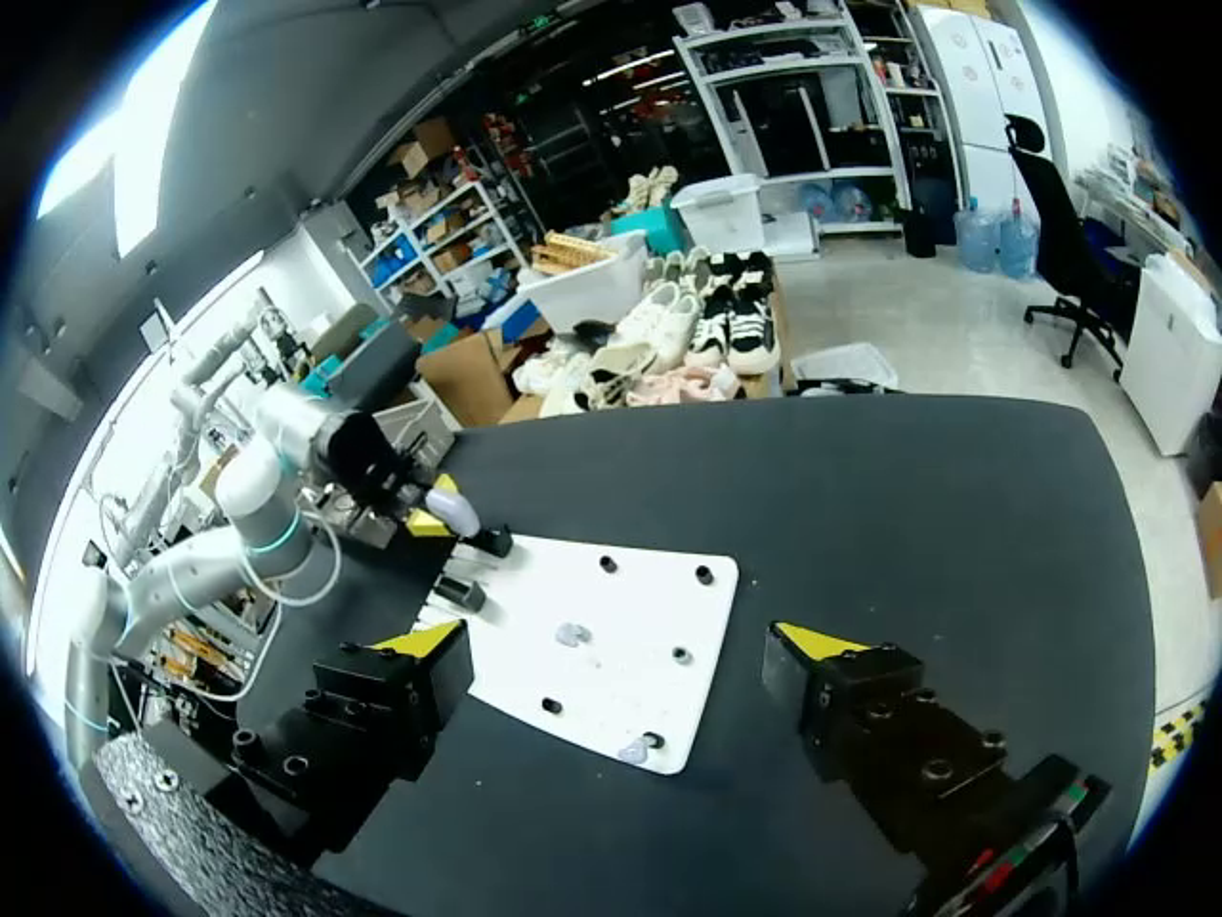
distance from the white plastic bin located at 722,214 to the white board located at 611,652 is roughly 52.3 in
